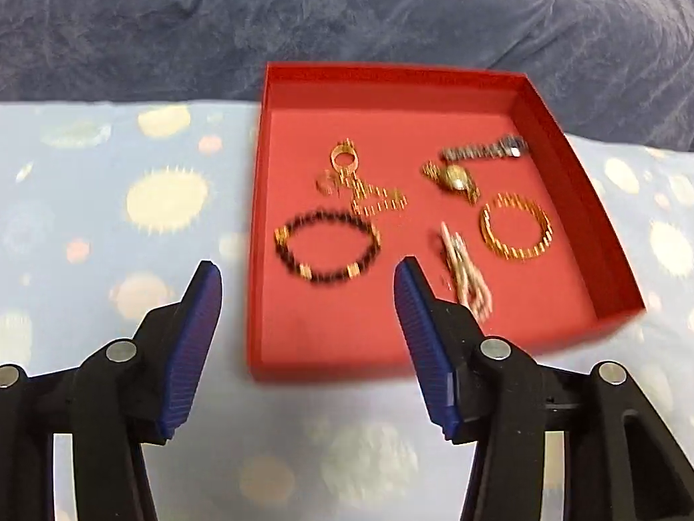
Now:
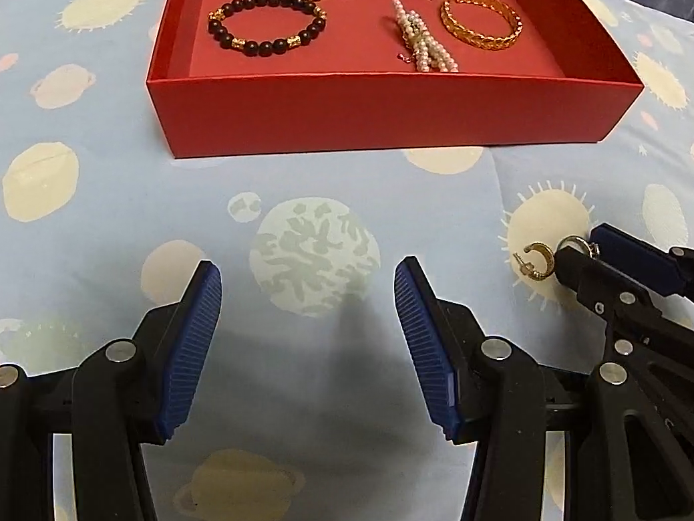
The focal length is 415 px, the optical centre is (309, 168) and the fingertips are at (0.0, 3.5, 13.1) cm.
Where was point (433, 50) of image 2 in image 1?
[472, 280]
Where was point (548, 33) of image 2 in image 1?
[572, 230]
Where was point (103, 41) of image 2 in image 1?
[174, 250]
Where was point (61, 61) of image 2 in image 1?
[135, 266]
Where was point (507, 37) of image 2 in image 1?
[537, 245]
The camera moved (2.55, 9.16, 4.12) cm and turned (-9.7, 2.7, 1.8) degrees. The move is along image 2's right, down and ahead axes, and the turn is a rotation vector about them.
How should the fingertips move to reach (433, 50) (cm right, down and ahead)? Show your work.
In image 1: (472, 280)
Lens distortion: too large to triangulate
Depth ≈ 21.9 cm
Right of the camera ≈ 6.9 cm
Down from the camera ≈ -6.6 cm
Offset = (right, down, depth) - fingertips = (6.9, -6.6, 21.9) - (0.0, 3.5, 13.1) = (6.9, -10.1, 8.8) cm
Between the fingers? no
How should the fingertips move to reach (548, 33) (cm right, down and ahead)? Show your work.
In image 1: (572, 230)
Lens distortion: too large to triangulate
Depth ≈ 24.4 cm
Right of the camera ≈ 16.6 cm
Down from the camera ≈ -9.4 cm
Offset = (right, down, depth) - fingertips = (16.6, -9.4, 24.4) - (0.0, 3.5, 13.1) = (16.6, -12.9, 11.3) cm
Between the fingers? no
